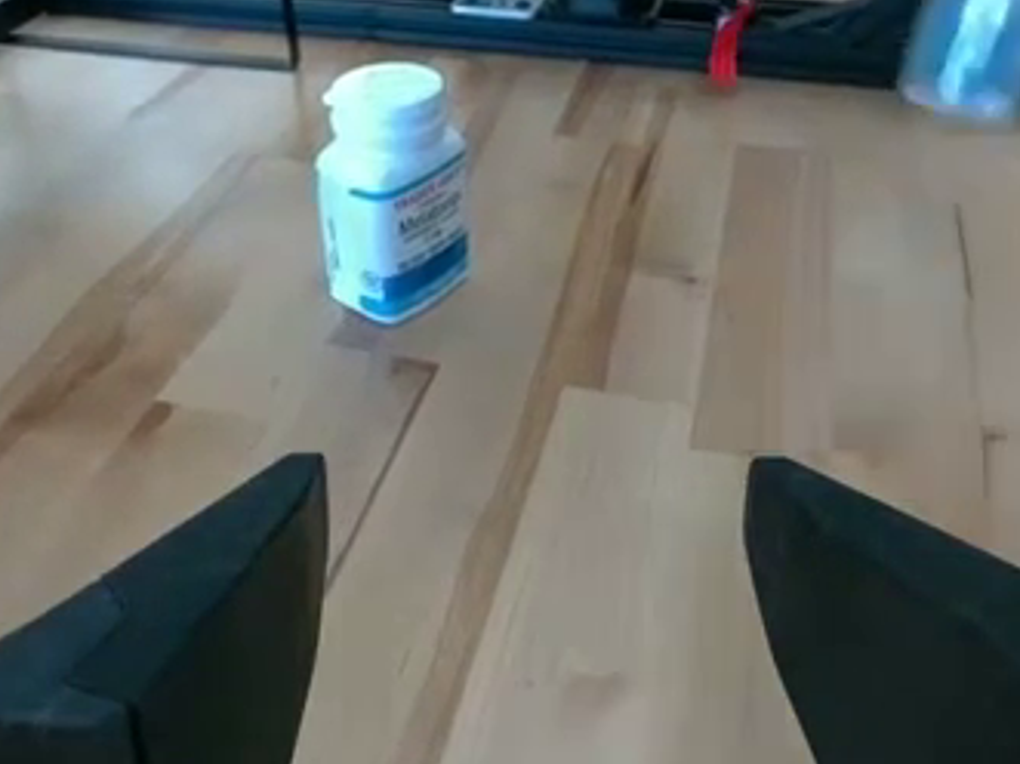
Query: Before I do anything, I need to know how wide the small white bottle located at (395, 155) is. (in m) Tell me briefly.
Result: Close to 0.052 m.
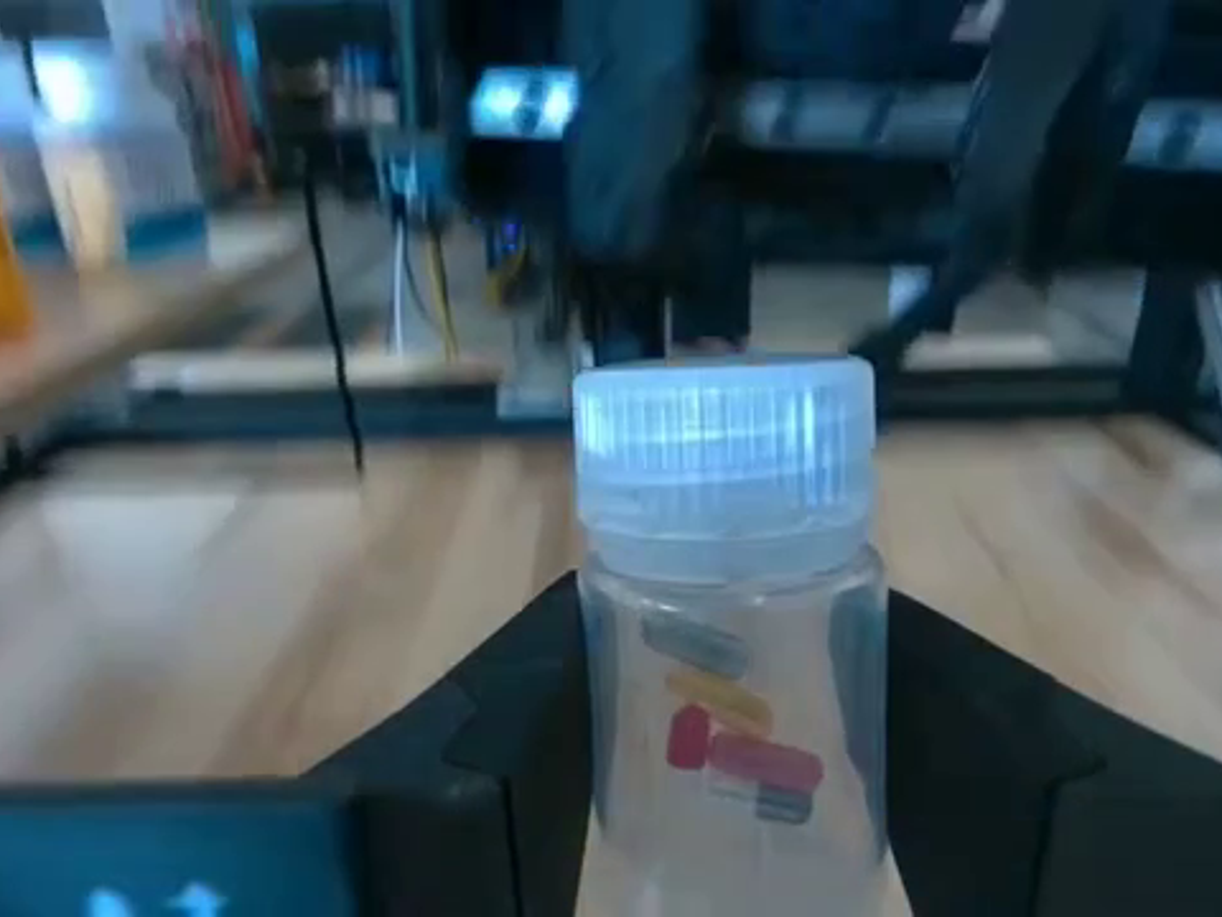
Query: Before I do anything, I need to know how wide the white cap located at (726, 472) is. (in m) Tell me briefly.
Result: Close to 0.020 m.
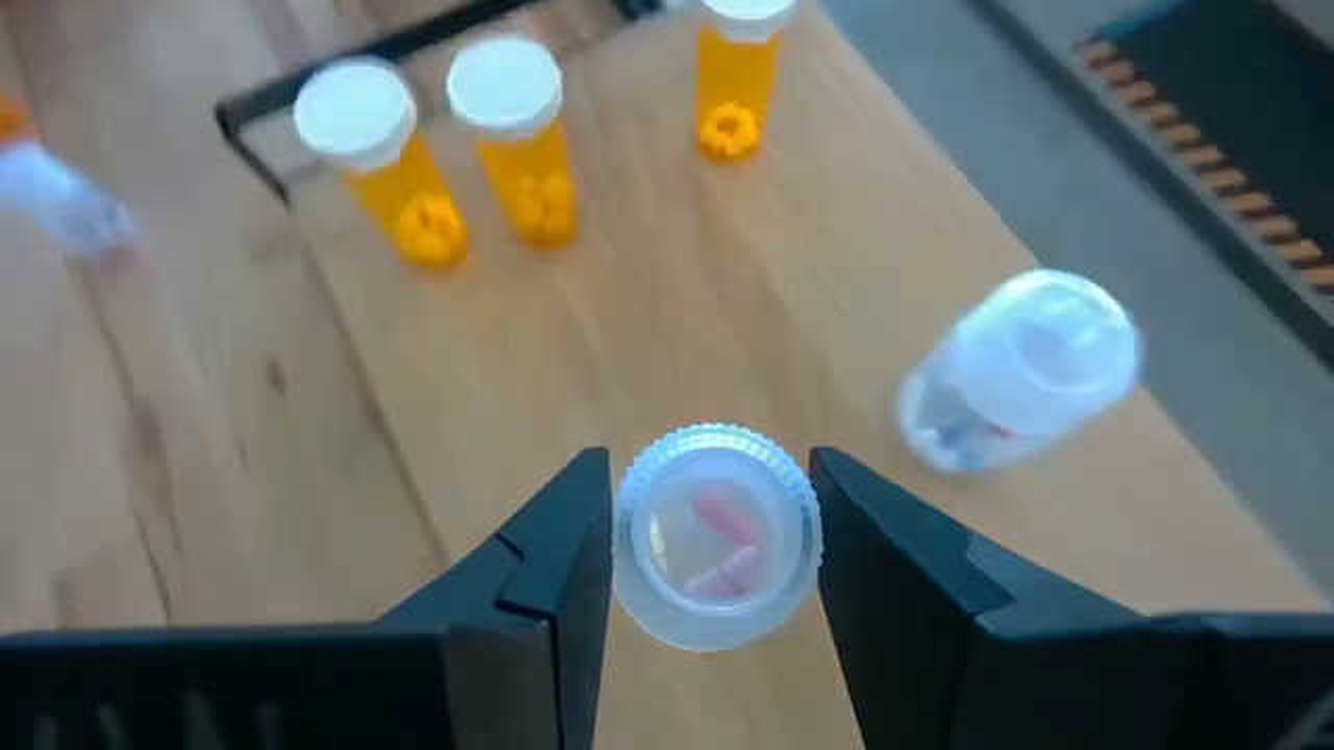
Query: Before I do anything, I need to know how wide the white bottle located at (1030, 365) is. (in m) Tell me briefly.
Result: Close to 0.032 m.
